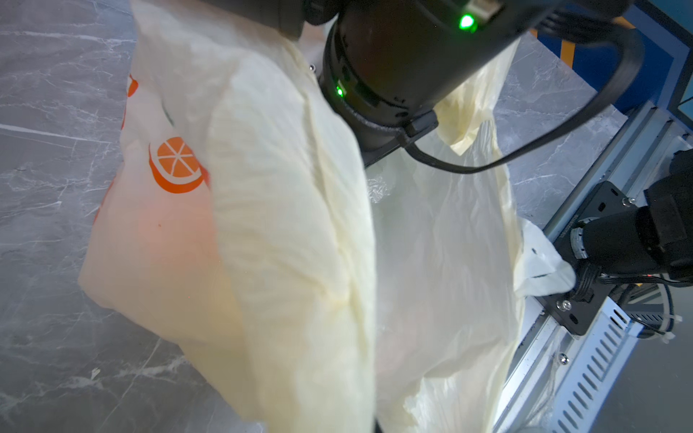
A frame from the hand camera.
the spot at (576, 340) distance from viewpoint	26.4 cm.
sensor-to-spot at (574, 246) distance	28.6 cm.
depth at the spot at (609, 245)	25.7 cm.
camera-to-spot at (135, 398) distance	19.9 cm.
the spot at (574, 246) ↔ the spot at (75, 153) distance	56.2 cm.
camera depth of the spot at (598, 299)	27.5 cm.
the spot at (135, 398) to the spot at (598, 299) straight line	47.1 cm.
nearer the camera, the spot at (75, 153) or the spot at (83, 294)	The spot at (83, 294).
